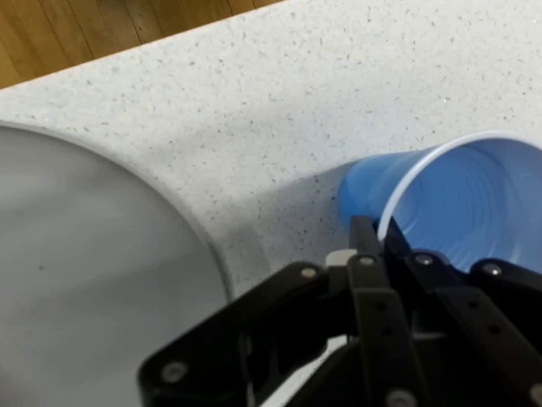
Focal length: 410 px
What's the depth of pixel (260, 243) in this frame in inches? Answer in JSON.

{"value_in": 11.2}

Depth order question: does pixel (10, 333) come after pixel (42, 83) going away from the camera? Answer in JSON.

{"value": true}

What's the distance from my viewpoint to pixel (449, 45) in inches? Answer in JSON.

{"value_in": 10.1}

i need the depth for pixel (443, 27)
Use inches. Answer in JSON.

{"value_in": 9.9}

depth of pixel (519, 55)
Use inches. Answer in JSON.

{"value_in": 10.4}

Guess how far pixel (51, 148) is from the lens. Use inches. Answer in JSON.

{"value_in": 9.4}

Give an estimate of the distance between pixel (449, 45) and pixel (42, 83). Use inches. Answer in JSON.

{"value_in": 9.6}

